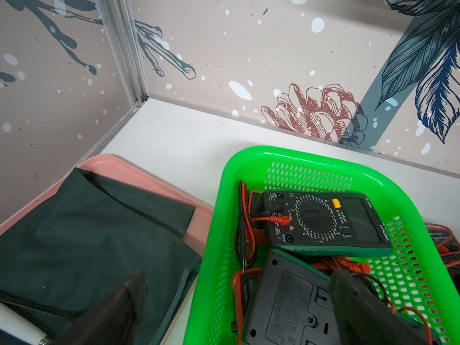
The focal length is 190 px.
Operator: Left/right offset of the bright green basket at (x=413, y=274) with respect to the end effector?
Robot: right: 21.1 centimeters
Operator: gap between jaw tips and the green-edged multimeter at (x=335, y=225)?
Robot: 20.0 centimeters
Operator: The bright green basket: still ahead of the fingertips after they advance 4.4 centimeters in the direction they face? (Y/N)
Robot: Y
